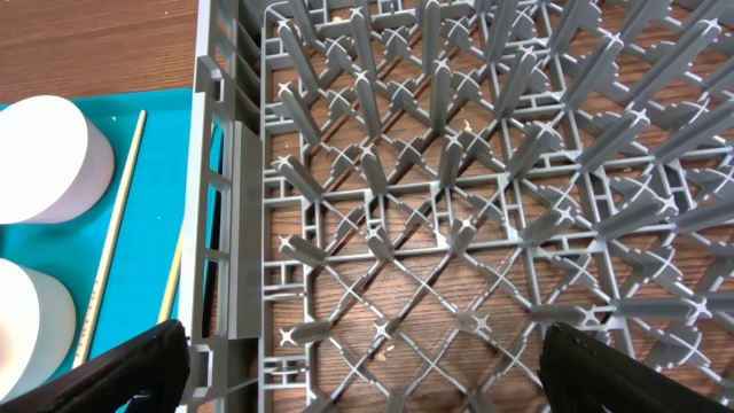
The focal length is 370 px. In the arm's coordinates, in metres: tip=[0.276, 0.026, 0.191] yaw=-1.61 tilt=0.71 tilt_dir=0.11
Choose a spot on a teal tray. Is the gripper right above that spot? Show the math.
Teal tray: pixel (57, 248)
Spot straight below the gripper: (396, 320)
Gap right in the image ≈ -0.317 m
Gap up in the image ≈ 0.061 m
Image right, in the arm's axes = (cos(yaw), sin(yaw)) = (cos(-1.61), sin(-1.61)) = (-0.039, -0.999)
Image up, in the arm's axes = (-sin(yaw), cos(yaw)) = (0.999, -0.039)
Move = gap right × image right + gap up × image up = -0.317 × (-0.039, -0.999) + 0.061 × (0.999, -0.039) = (0.073, 0.314) m
Target = tip + move = (0.276, 0.026) + (0.073, 0.314) = (0.349, 0.340) m
Distance to move = √(0.073² + 0.314²) = 0.322 m
Lined up (within 0.02 m)? 0.322 ≥ 0.02, so no
